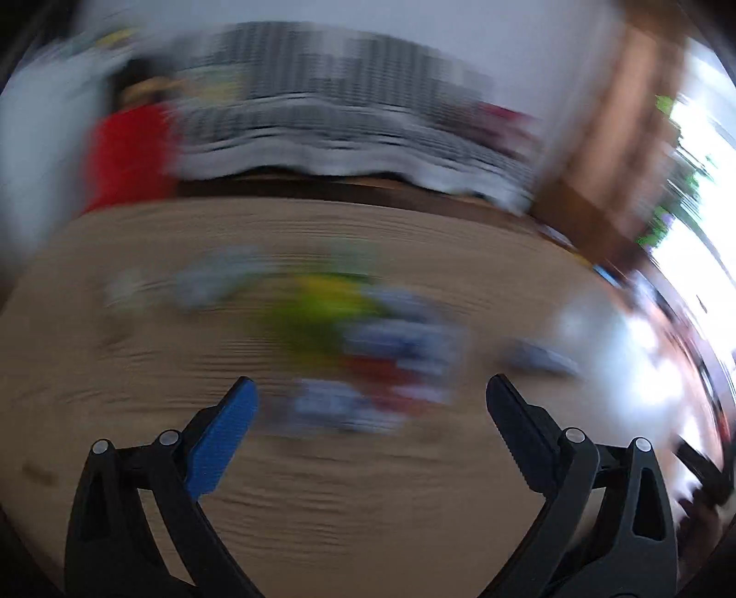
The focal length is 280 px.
Given the spot at column 560, row 350 and the oval wooden table at column 138, row 368, return the one closer to the camera. Answer: the oval wooden table at column 138, row 368
Say how far the spot at column 340, row 315 is from the spot at column 568, row 373. [centimetres] Answer: 28.7 centimetres
Any idea how far the oval wooden table at column 138, row 368 is from the black-and-white striped cover at column 350, row 129 (centimetres)? Answer: 89.2 centimetres
How much more distant than the spot at column 568, row 373 is the black-and-white striped cover at column 350, row 129 (centimetres)? Answer: 53.1 centimetres
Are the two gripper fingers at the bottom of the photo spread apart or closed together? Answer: The two gripper fingers are spread apart.
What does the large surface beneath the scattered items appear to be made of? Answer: It appears to be made of wood.
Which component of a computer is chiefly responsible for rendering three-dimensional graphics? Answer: The graphics processing unit (GPU)
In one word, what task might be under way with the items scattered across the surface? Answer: Tidying
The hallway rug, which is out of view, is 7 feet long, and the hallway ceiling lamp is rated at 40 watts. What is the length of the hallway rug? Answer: 7 feet
